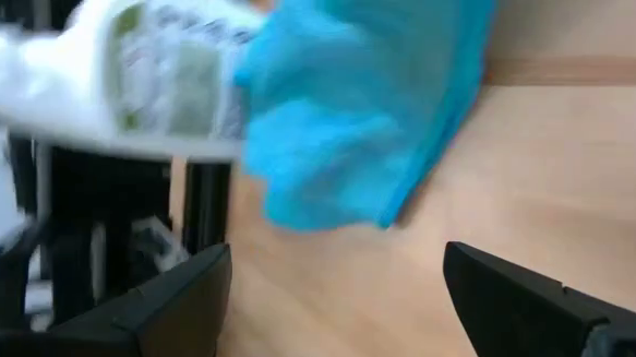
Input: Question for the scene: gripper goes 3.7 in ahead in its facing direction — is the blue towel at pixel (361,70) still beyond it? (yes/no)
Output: No.
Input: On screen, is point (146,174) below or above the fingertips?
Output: Above.
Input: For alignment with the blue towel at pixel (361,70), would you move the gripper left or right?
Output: Right.
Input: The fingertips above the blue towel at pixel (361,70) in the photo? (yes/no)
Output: No.
